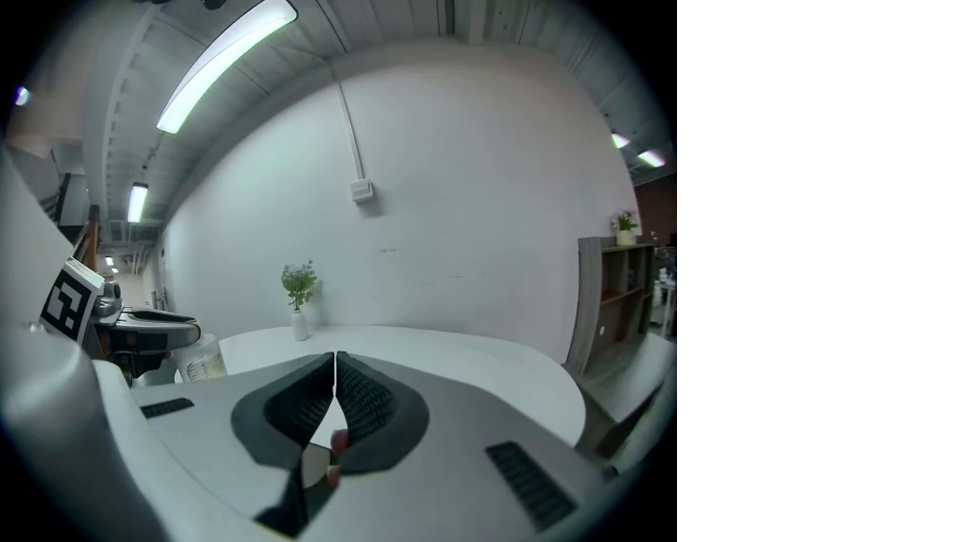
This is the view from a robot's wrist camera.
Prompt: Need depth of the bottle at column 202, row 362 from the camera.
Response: Roughly 14.1 cm from the viewpoint.

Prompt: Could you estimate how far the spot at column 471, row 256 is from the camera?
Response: Around 46.5 cm.

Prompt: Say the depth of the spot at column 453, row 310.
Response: The depth is 50.6 cm.

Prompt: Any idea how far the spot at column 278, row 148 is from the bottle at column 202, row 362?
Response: Around 107.6 cm.

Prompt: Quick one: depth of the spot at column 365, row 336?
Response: Estimated at 56.3 cm.

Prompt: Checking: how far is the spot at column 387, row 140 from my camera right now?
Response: I'd estimate 54.0 cm.

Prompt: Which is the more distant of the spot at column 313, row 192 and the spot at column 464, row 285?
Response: I'd go with the spot at column 313, row 192.

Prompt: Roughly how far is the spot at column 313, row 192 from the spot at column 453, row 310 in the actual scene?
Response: Roughly 77.9 cm.

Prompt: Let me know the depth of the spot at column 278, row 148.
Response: Maybe 78.0 cm.

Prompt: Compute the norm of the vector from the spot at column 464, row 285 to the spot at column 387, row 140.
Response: Around 65.0 cm.

